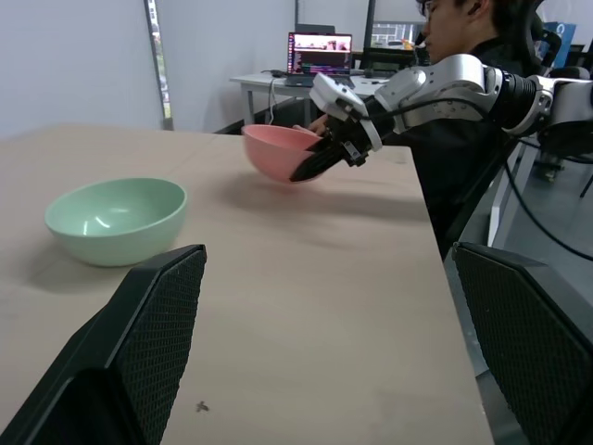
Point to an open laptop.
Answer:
[320, 52]

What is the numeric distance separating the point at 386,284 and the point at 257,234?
0.15 metres

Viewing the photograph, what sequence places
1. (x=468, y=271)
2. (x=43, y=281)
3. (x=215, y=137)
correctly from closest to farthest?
(x=468, y=271) < (x=43, y=281) < (x=215, y=137)

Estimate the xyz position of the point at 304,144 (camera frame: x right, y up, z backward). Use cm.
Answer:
(1.2, 12.4, -56.7)

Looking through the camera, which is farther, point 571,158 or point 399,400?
point 571,158

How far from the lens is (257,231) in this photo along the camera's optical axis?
41.4 cm

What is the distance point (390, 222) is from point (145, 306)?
0.39 m

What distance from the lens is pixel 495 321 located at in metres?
0.08

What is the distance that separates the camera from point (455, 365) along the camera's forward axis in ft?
0.85

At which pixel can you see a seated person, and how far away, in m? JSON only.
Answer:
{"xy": [453, 28], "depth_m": 0.812}

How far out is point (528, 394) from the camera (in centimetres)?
7.1

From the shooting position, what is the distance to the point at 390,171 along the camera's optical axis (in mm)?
586

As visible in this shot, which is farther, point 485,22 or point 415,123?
point 485,22

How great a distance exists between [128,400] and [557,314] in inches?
2.99

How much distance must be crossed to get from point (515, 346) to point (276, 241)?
0.33 m

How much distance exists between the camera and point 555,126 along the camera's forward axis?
385 mm

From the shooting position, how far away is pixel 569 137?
38.6cm

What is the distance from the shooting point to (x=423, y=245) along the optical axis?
39.3 cm

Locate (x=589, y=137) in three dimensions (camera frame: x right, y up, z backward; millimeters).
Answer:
(304, 90, -374)
